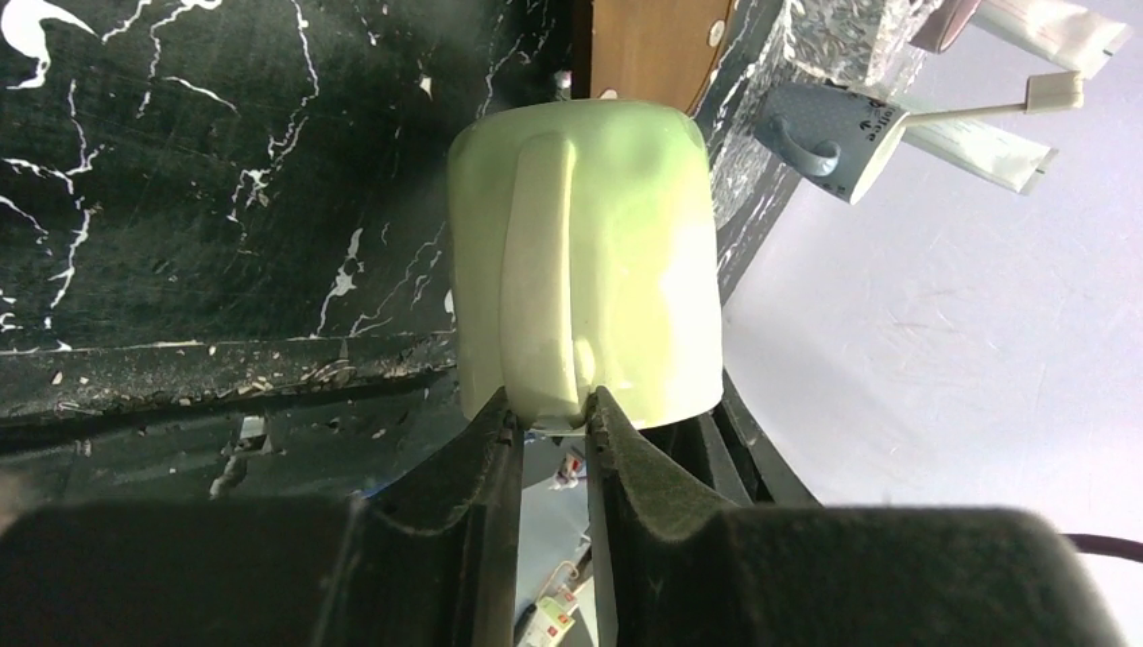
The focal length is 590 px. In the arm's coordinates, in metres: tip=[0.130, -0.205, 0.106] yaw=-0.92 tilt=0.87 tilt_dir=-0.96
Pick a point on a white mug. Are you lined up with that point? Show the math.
White mug: at (581, 208)
Spot straight below the gripper: (485, 349)
Offset right in the image ~ 0.034 m
Offset up in the image ~ 0.031 m
Image right, in the arm's axes = (cos(yaw), sin(yaw)) = (cos(-0.92), sin(-0.92)) = (0.606, -0.796)
Image up, in the arm's axes = (-sin(yaw), cos(yaw)) = (0.796, 0.606)
Move = offset right * image right + offset up * image up = 0.034 * (0.606, -0.796) + 0.031 * (0.796, 0.606) = (0.045, -0.008) m
Target = tip + move = (0.130, -0.205) + (0.045, -0.008) = (0.175, -0.213) m
Distance to move = sqrt(0.045**2 + (-0.008)**2) = 0.046 m
Lined up (within 0.02 m)? 0.046 >= 0.02, so no
